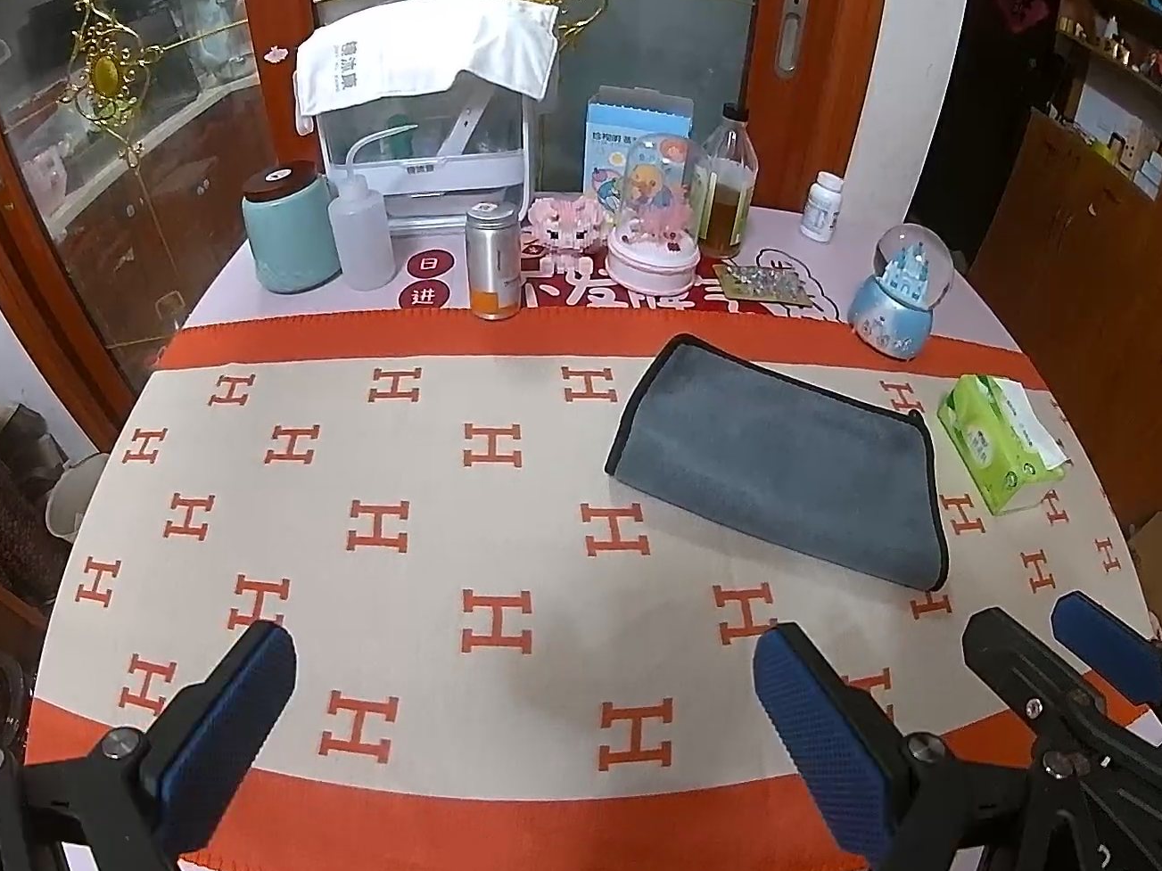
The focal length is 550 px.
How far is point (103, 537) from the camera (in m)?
0.39
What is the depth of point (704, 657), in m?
0.33
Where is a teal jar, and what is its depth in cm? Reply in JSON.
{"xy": [286, 200], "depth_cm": 49.4}
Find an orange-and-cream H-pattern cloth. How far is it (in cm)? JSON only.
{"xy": [523, 718], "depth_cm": 31.5}
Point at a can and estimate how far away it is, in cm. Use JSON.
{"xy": [494, 224], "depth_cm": 46.1}
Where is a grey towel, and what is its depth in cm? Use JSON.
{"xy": [787, 461], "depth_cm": 41.9}
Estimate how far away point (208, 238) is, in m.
0.87
